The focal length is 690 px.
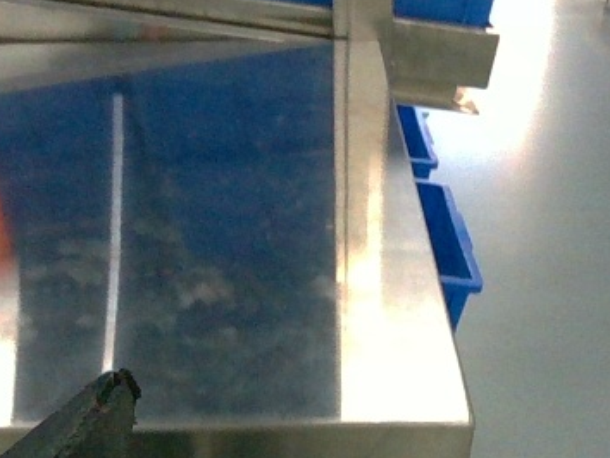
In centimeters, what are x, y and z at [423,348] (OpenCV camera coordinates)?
(5.3, 5.4, 30.8)

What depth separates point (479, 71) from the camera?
827mm

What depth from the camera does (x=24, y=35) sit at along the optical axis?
793mm

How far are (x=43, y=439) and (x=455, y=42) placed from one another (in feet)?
2.613

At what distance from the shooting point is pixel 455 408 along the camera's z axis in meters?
0.277

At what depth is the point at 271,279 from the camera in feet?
1.179

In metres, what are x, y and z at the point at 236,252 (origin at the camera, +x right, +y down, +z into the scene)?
(-0.037, 0.013, 0.384)

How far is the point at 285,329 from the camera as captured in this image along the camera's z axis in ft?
1.055

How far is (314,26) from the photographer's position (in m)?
0.803

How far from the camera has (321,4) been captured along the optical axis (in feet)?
2.687

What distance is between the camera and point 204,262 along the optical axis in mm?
375

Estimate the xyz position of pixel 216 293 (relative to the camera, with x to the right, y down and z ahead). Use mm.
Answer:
(-44, 33, 350)

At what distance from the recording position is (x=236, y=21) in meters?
0.807

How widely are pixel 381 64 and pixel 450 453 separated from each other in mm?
464

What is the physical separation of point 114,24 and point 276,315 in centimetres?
56.5

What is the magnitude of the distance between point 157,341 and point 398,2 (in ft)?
2.061
